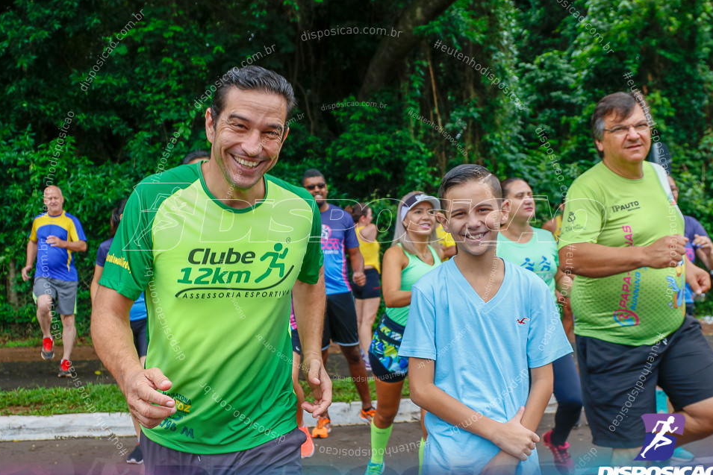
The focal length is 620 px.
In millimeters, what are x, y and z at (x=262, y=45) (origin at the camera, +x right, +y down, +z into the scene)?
(-1615, -3306, 10726)

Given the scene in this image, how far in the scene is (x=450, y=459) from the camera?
234 centimetres

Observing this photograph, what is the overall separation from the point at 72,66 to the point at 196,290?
982 centimetres

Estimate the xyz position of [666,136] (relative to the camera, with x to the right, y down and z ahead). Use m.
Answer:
(5.94, -1.93, 11.93)

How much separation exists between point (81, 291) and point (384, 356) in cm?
671

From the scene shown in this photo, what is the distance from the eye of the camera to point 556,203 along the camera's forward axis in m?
11.0

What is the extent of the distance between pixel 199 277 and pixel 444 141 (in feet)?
30.8

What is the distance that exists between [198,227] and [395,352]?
88.6 inches

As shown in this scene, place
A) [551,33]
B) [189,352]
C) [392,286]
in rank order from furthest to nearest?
[551,33] → [392,286] → [189,352]

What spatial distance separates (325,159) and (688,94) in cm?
732

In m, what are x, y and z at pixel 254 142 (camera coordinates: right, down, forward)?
(-0.37, -0.34, 2.24)

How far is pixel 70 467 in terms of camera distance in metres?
2.41

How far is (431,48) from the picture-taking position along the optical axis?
11.2m

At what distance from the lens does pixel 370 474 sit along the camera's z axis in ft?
13.1

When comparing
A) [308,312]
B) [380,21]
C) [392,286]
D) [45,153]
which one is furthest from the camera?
[380,21]

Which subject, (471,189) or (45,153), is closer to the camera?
(471,189)

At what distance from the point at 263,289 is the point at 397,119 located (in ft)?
29.0

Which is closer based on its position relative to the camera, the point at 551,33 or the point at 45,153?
the point at 45,153

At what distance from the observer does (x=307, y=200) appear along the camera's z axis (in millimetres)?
2596

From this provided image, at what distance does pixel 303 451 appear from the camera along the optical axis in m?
4.73

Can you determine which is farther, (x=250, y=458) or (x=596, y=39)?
(x=596, y=39)

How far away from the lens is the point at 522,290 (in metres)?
2.51

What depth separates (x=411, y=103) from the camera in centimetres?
1068
